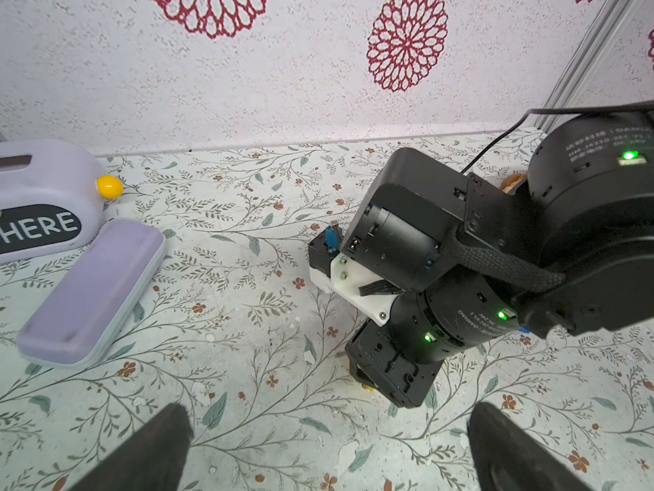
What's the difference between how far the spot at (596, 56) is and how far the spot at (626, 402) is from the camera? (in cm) about 30.5 centimeters
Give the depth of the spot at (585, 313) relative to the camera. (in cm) about 13.0 centimeters
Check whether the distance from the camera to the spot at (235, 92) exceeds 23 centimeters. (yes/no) yes
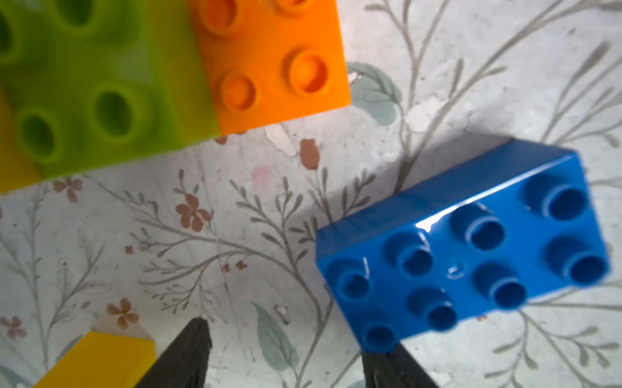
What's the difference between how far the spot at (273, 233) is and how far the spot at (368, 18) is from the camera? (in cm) about 2.1 centimeters
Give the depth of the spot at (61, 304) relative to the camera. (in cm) about 10.5 centimeters
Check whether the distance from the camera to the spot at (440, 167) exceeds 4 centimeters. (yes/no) yes
